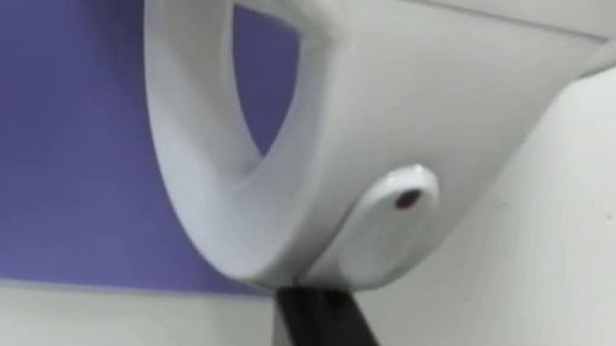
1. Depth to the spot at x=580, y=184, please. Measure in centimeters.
41.8 centimeters, roughly.
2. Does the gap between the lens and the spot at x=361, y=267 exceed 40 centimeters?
No
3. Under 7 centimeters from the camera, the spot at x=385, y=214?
No
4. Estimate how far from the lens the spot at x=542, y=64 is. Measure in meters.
Depth: 0.148 meters.
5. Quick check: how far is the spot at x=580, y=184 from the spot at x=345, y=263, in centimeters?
The distance is about 27.9 centimeters.
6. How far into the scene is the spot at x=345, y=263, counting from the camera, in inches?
Maybe 6.4 inches.
